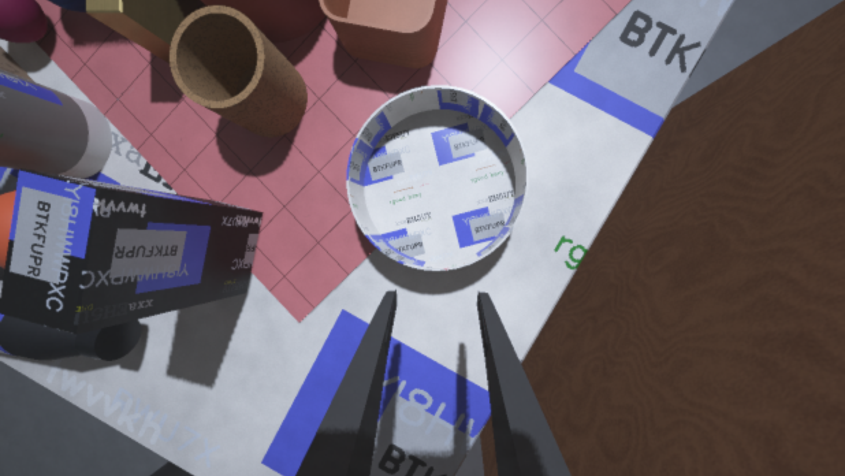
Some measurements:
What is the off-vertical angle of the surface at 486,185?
90 deg
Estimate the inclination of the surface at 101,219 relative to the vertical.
1 deg
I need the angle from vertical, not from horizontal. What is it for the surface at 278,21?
0 deg
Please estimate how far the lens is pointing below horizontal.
84 deg
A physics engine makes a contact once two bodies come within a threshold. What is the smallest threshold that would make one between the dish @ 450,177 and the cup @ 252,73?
5.3 cm
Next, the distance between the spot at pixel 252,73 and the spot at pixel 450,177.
15.3 cm
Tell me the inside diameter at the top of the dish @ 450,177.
10.3 cm
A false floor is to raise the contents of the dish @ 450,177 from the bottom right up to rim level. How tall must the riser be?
2.6 cm
